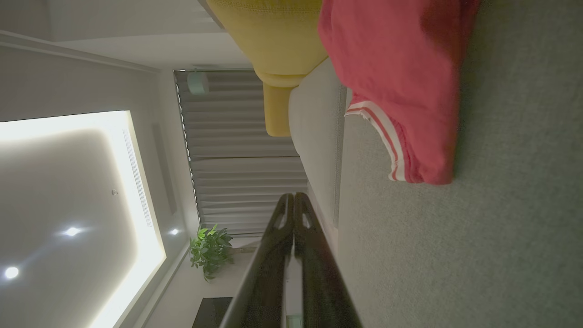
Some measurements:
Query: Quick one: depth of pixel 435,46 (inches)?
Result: around 4.8in
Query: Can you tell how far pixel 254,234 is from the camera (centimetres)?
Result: around 446.1cm
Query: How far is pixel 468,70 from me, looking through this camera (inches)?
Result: around 5.3in
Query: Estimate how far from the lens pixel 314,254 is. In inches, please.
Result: around 2.8in
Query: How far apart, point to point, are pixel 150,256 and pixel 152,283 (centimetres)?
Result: around 43.5cm
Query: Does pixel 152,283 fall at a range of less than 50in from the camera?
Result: nope
